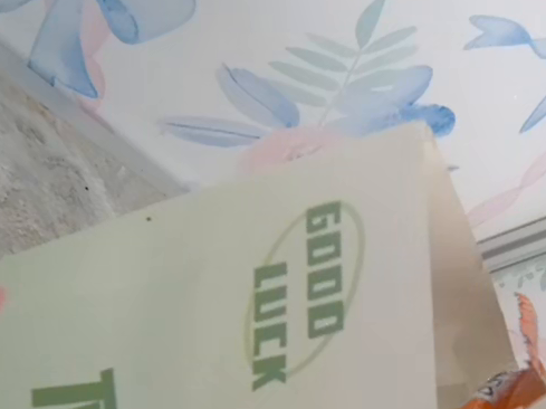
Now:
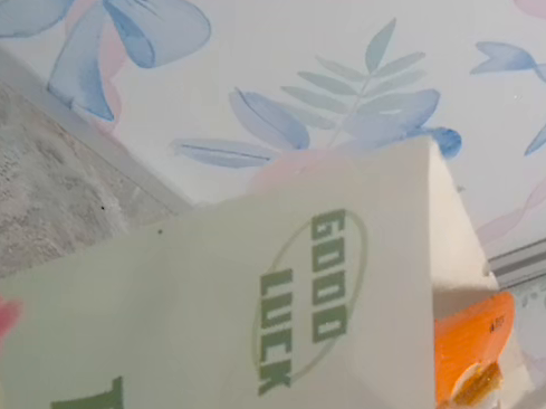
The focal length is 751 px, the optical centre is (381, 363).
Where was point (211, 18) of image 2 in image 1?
out of view
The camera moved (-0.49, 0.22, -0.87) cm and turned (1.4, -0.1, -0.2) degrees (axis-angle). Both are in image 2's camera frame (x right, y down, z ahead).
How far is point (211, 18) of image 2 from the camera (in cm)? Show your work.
Same point in image 1: out of view, so can't triangulate
Depth by eye ≈ 50.0 cm
